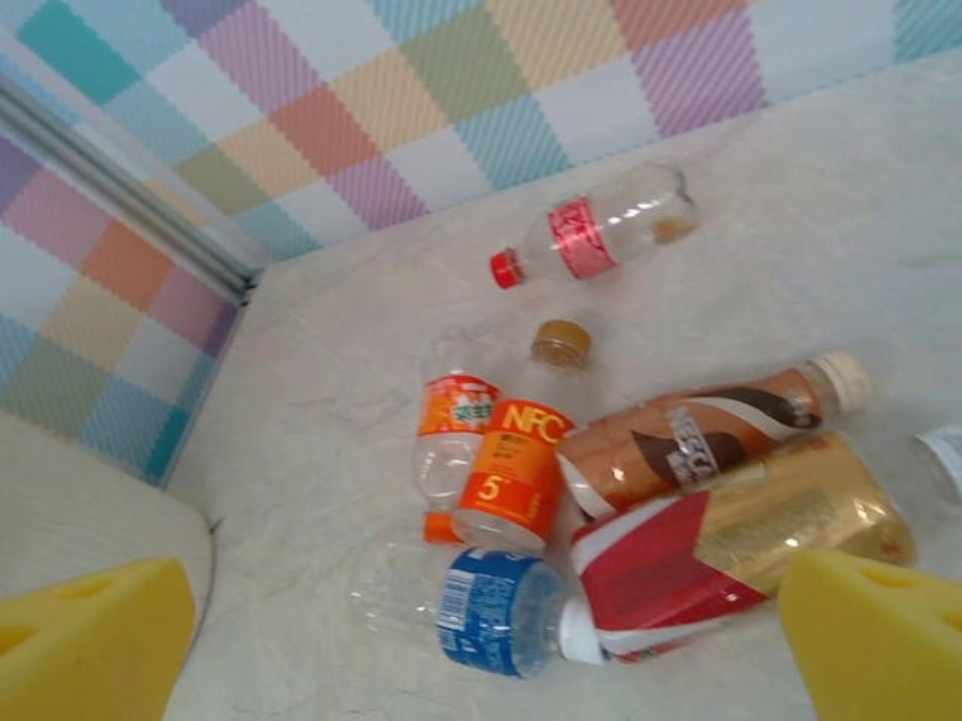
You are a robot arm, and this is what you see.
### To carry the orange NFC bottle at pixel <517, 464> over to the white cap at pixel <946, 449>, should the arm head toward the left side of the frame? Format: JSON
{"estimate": "no"}

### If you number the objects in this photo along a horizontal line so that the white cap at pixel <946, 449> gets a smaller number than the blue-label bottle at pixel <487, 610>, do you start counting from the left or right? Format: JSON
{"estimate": "right"}

